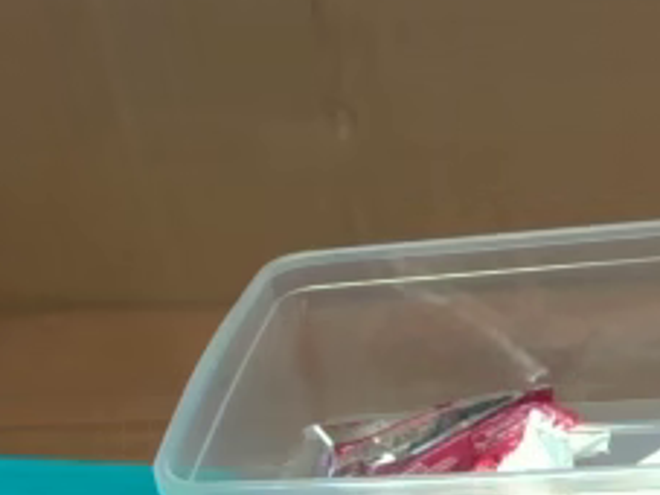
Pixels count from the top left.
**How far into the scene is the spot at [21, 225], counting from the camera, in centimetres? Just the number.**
70.8

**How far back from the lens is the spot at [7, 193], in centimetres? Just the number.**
70.1

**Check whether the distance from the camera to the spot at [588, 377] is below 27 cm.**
no

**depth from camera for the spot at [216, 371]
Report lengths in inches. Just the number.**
13.9

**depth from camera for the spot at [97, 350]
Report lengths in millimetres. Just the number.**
652

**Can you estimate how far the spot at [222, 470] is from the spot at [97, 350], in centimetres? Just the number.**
34.2

